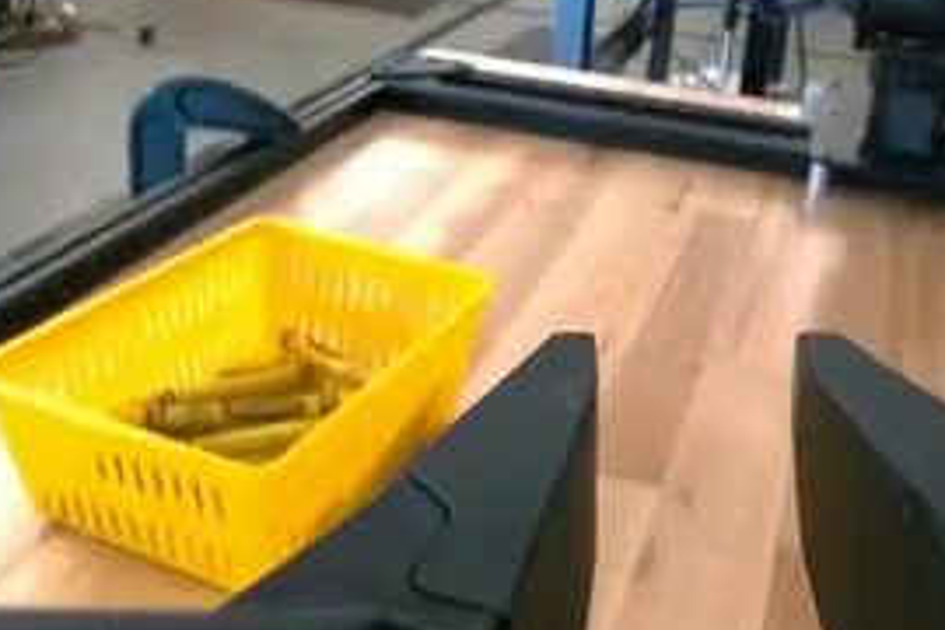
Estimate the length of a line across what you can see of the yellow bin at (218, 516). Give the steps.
Physical span ≈ 17.0 cm
Opposite edges: (40, 510), (485, 274)
Span in the image = √((485 - 40)² + (510 - 274)²) = 504 px
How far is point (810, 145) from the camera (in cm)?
77.4
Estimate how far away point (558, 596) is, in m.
0.075
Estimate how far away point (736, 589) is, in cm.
36.7
